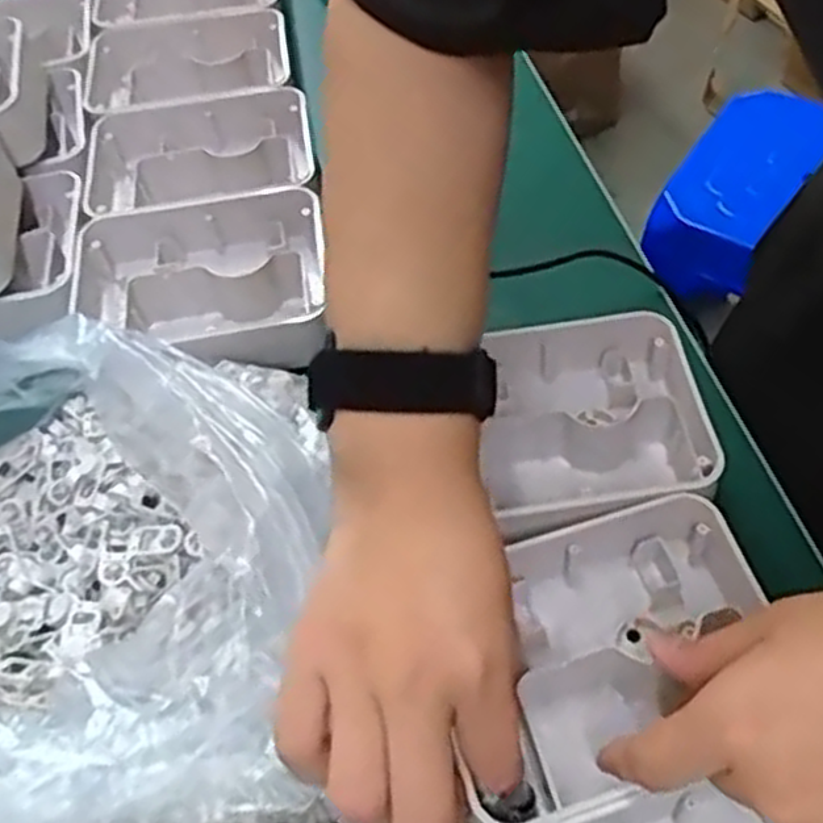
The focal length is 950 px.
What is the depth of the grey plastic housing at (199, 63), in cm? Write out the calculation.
Endpoints: (87, 76), (288, 44)
Real size ~ 13.3 cm
Size in pixels = sqrt((288 - 87)**2 + (76 - 44)**2) = 204 px
Distance = focal length * real size / size in pixels = 950 * 13.3 / 204 = 61.9 cm
